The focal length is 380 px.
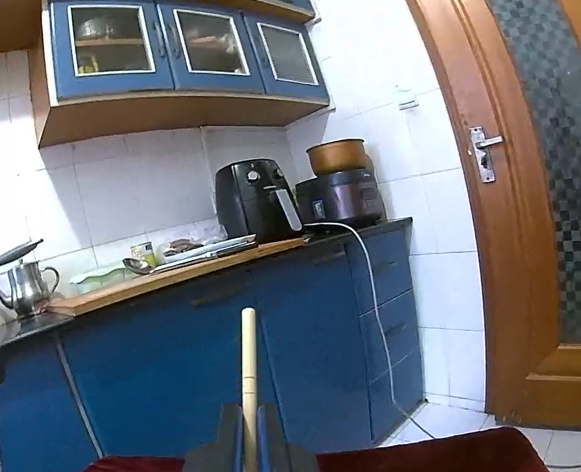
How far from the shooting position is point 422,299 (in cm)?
143.3

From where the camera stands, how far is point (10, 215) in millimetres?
934

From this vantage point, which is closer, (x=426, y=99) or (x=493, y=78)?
(x=493, y=78)

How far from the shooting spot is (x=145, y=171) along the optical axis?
4.167 ft

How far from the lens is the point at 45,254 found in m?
0.994

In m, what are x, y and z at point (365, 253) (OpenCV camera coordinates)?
(0.235, 0.050, 1.182)

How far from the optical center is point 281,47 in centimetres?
140.4

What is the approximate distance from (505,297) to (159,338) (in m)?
1.059

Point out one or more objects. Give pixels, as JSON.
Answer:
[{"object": "round pale wooden chopstick", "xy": [248, 359]}]

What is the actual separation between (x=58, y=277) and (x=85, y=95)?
1.743ft

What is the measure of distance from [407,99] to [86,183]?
117.2cm

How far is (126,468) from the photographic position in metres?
0.381

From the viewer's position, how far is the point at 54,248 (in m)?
1.018

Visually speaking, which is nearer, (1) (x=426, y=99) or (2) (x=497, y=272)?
(2) (x=497, y=272)

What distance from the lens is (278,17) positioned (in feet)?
4.672

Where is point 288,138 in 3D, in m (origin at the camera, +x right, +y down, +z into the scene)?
(-0.004, -0.470, 1.775)

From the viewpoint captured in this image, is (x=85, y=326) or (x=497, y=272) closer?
(x=85, y=326)

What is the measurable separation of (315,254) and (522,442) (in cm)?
80.1
